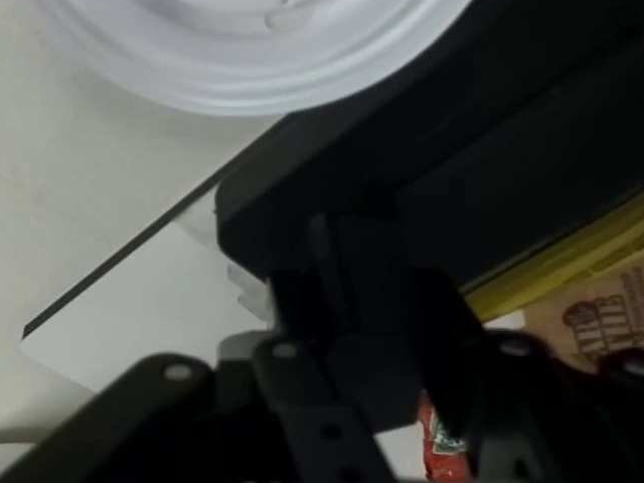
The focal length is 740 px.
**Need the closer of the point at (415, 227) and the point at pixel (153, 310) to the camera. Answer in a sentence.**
The nearer to the camera, of the point at (415, 227) and the point at pixel (153, 310), is the point at (415, 227).

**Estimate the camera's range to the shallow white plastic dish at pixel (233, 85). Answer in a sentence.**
In this image, the depth of the shallow white plastic dish at pixel (233, 85) is roughly 15.3 centimeters.

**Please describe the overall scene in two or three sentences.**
The view shows a pale surface with a round white item at the top and a large, dark object extending towards the right. Dark gripper parts occupy the lower portion of the view. Near the lower right are a yellow edge, a brown printed item and a partly hidden red item.

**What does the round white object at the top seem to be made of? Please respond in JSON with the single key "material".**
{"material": "plastic"}

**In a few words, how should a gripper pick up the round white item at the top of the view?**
Grip the rim gently.

